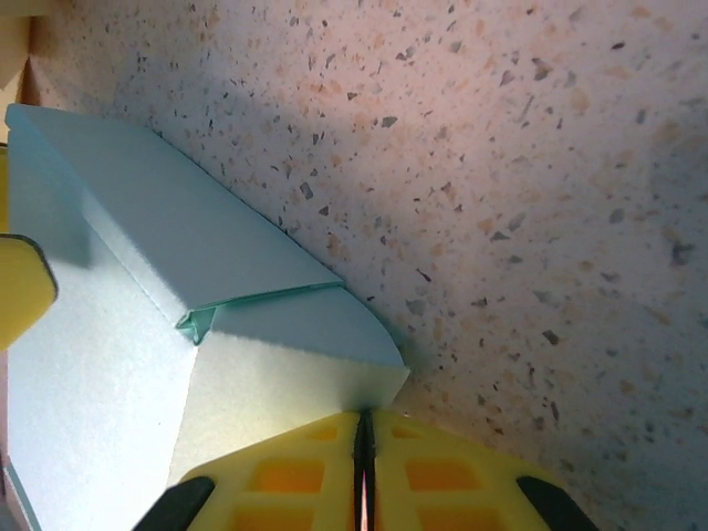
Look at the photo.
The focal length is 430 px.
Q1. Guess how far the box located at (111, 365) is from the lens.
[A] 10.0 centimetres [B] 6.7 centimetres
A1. [A] 10.0 centimetres

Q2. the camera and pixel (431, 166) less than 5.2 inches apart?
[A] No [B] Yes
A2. [B] Yes

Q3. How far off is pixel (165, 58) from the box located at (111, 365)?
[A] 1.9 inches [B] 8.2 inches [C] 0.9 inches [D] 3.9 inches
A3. [D] 3.9 inches

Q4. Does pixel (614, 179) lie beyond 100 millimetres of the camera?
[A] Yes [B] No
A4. [B] No

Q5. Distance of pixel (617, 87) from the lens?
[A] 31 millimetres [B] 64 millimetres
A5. [B] 64 millimetres

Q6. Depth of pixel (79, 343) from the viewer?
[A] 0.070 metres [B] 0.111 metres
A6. [B] 0.111 metres

